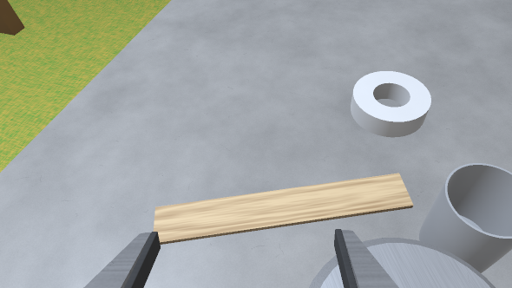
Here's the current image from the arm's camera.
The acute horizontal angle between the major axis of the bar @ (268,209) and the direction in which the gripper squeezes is 7 degrees.
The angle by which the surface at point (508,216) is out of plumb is 1 degree.
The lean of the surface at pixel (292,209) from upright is 90 degrees.
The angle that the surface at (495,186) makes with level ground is 89 degrees.
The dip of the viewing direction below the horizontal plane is 49 degrees.
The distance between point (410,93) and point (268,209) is 6 inches.
